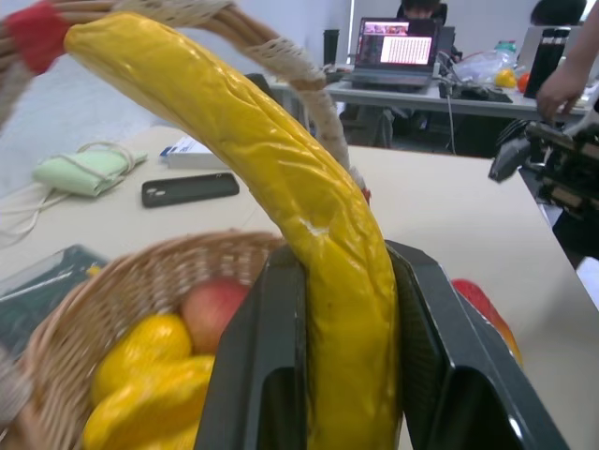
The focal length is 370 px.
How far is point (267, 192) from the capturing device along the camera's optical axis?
0.271 feet

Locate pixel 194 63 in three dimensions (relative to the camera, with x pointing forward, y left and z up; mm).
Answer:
(90, 26, 40)

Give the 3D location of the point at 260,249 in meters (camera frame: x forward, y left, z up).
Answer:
(0.281, 0.029, -0.017)

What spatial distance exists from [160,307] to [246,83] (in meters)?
0.234

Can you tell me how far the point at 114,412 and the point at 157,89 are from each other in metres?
0.175

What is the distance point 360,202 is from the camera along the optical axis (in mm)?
80

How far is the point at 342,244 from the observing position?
0.074m

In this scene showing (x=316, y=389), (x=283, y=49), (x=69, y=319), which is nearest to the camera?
(x=316, y=389)

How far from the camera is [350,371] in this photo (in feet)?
0.221

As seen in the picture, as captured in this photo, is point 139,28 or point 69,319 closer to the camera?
point 139,28

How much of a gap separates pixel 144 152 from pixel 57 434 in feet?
1.815

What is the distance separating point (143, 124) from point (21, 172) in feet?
0.927

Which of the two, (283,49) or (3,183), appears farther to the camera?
(3,183)

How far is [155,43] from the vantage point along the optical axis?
91mm

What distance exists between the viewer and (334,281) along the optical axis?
71 mm

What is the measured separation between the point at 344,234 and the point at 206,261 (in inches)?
8.85

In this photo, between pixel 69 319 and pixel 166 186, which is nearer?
pixel 69 319

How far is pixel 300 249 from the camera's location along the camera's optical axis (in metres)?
0.076

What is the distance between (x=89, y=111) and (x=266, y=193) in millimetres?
721

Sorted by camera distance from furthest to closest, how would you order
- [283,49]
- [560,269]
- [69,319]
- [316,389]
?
[560,269] > [69,319] > [283,49] > [316,389]

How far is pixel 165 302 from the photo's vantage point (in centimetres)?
28.1

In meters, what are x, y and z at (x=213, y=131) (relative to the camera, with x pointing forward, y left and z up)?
(0.087, 0.020, 0.022)

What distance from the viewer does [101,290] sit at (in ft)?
0.794
